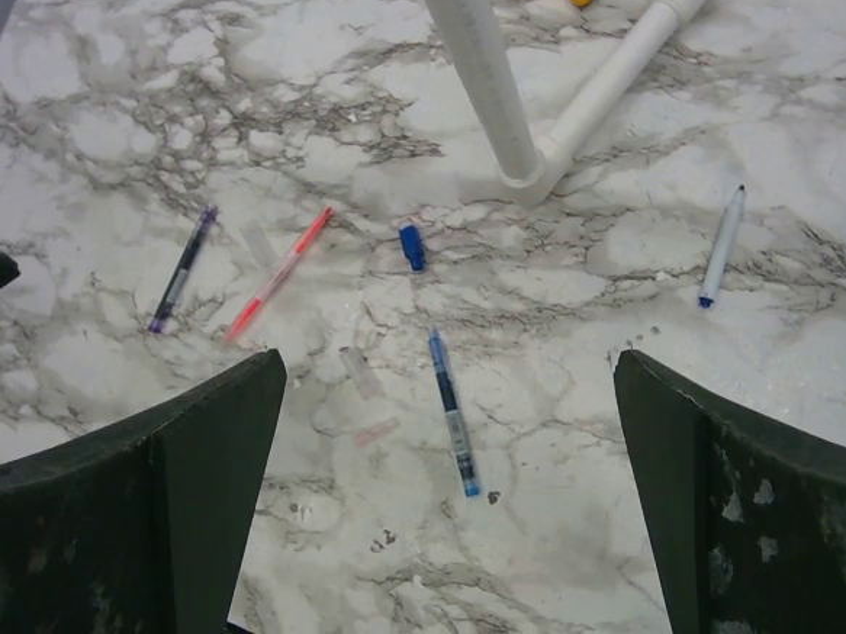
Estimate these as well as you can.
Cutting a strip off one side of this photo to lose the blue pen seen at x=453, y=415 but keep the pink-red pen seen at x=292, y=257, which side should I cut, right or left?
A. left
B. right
B.

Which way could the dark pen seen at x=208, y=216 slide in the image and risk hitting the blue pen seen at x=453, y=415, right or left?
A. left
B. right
B.

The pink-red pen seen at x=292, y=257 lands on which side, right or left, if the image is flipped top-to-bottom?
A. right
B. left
B.

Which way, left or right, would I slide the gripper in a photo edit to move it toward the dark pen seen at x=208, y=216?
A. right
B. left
B.

